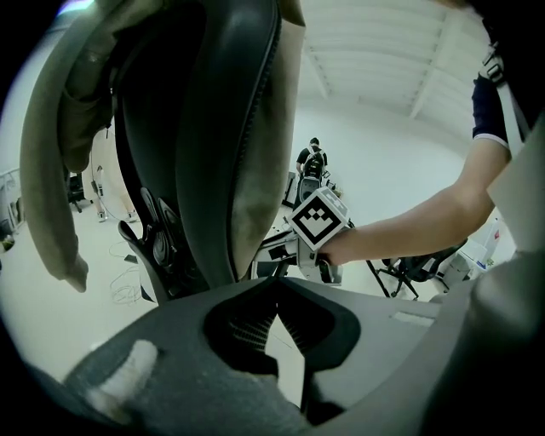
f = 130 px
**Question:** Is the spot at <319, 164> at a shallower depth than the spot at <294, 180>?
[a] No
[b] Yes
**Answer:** b

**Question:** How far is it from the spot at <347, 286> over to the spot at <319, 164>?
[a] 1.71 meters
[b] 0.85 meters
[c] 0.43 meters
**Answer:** a

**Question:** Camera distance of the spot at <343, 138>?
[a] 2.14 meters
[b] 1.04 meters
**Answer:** a

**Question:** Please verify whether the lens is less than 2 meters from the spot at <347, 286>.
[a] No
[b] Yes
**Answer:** b

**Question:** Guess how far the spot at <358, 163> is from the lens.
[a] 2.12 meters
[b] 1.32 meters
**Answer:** a

